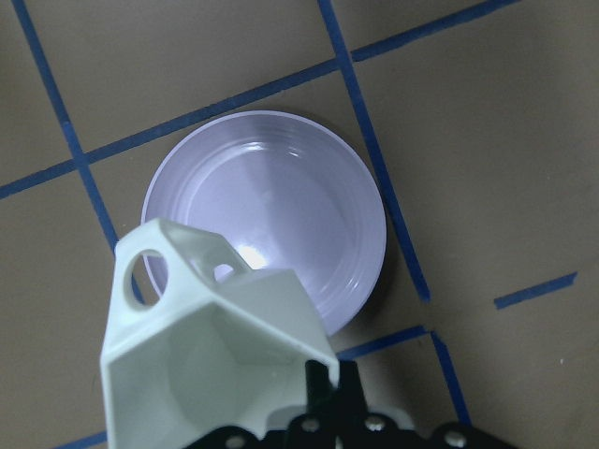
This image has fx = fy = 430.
Q: What is the distance between the camera and the point at <391, 20> in mm? A rough figure will do.
A: 336 mm
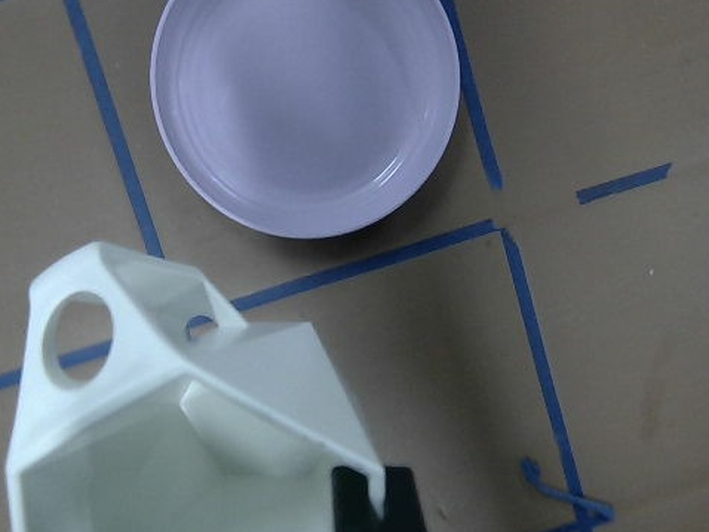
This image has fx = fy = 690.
Q: What is the distance between the camera and the point at <350, 325> in mm? A rough figure will do.
A: 487 mm
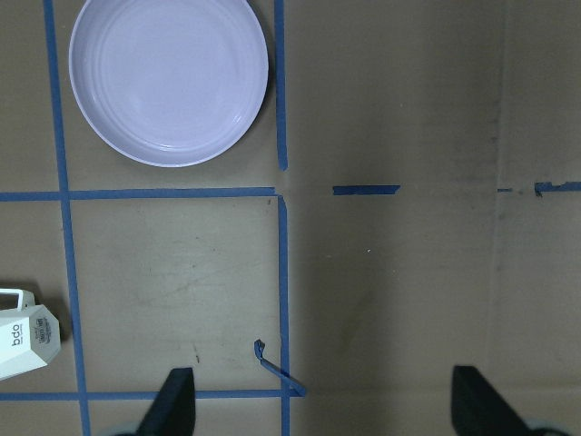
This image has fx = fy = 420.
Q: What is the distance between the camera and the point at <217, 256> in mm? A rough figure will do.
A: 474 mm
